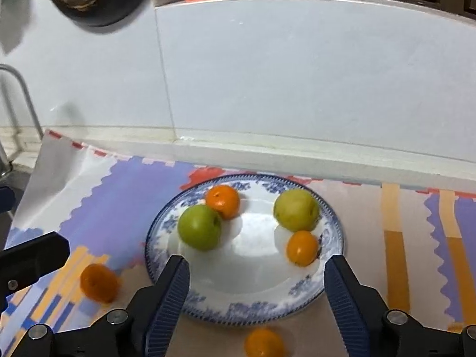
Which direction, right or left, would a robot push the yellow-green fruit at <295, 208> to get it to the big green fruit at <199, 227>? left
Which vertical direction in the frame gets the plate at <246, 282> over to the yellow-green fruit at <295, 208>? up
Estimate the width of the big green fruit at <199, 227>: is it above 23 millimetres? True or false? True
